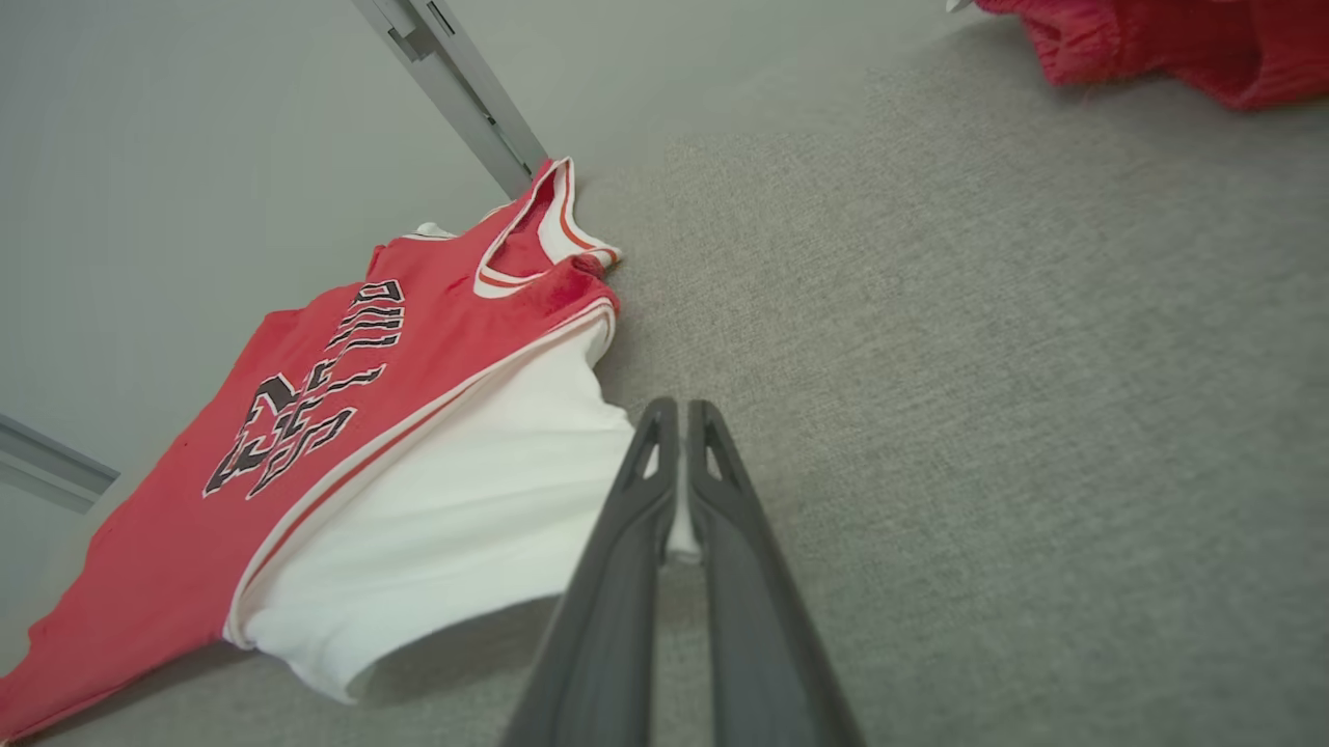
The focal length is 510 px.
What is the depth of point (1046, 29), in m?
0.17
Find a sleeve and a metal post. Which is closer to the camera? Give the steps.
Sleeve: at (467, 518), depth ≈ 13.9 cm
Metal post: at (456, 93), depth ≈ 59.7 cm
Compare the depths: 13.9 < 59.7
Closer: sleeve
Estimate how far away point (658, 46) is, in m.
0.58
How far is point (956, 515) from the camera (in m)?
0.11
